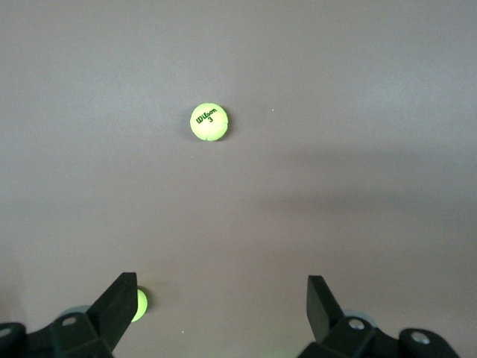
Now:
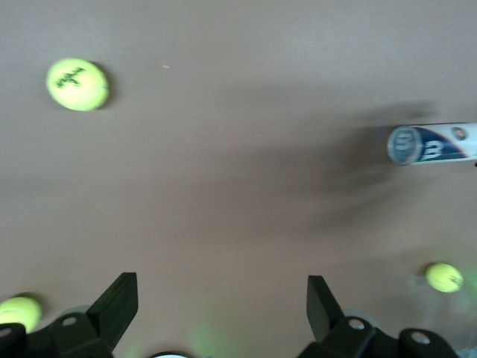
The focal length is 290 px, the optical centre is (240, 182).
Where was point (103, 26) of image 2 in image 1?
[230, 81]
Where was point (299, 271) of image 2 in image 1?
[378, 306]
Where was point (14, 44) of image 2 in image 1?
[170, 94]
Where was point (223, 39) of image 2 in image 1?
[320, 89]
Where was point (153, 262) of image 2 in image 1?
[242, 274]
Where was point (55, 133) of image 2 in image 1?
[184, 158]
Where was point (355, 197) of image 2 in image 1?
[440, 235]
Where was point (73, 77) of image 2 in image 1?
[210, 115]
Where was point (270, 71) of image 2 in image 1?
[358, 115]
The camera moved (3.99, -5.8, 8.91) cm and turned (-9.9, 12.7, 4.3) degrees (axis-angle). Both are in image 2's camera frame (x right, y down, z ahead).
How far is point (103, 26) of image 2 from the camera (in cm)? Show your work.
Same point in image 1: (230, 81)
Lens distortion: small
With the camera's turn undone = (230, 81) rotated by (9.9, -12.7, -4.3) degrees = (150, 19)
Shift in x = 150 − 103 = 47 px
Pixels from centre = 150 − 240 = -90 px
Depth = (focal length × move right − pixels from centre × move ahead) ÷ shift = (290 × 3.99 − (-90) × 8.91) ÷ 47 = (1157.1 − (-801.9)) ÷ 47 = 1959 ÷ 47 = 41.7 cm
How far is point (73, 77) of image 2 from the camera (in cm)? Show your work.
Same point in image 1: (210, 115)
Lens distortion: small
With the camera's turn undone = (210, 115) rotated by (9.9, -12.7, -4.3) degrees = (131, 59)
Shift in x = 131 − 73 = 58 px
Pixels from centre = 131 − 240 = -109 px
Depth = (focal length × move right − pixels from centre × move ahead) ÷ shift = (290 × 3.99 − (-109) × 8.91) ÷ 58 = (1157.1 − (-971.19)) ÷ 58 = 2128.29 ÷ 58 = 36.7 cm
